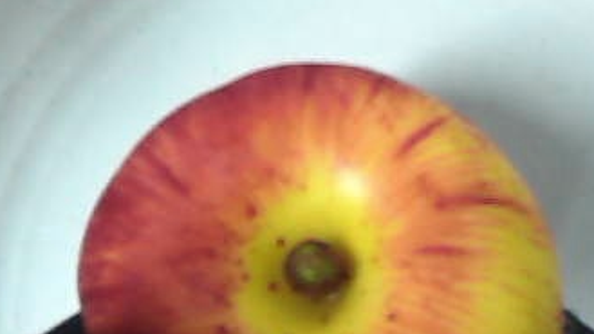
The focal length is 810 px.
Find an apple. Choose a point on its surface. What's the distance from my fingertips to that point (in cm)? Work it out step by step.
Where the fingertips would meet: at (338, 322), depth ≈ 13.4 cm
Apple: at (322, 293), depth ≈ 10.2 cm
Forward = object depth - fingertip depth = 10.2 - 13.4 = -3.2 cm
Right of the fingertips ≈ -0.2 cm
Down from the fingertips ≈ -1.0 cm
Total distance = sqrt(forward^2 + right^2 + down^2) = sqrt((-3.2)^2 + (-0.2)^2 + (-1.0)^2) = 3.4 cm
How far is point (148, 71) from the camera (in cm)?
17.9
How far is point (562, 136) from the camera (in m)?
0.165
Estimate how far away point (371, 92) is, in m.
0.108
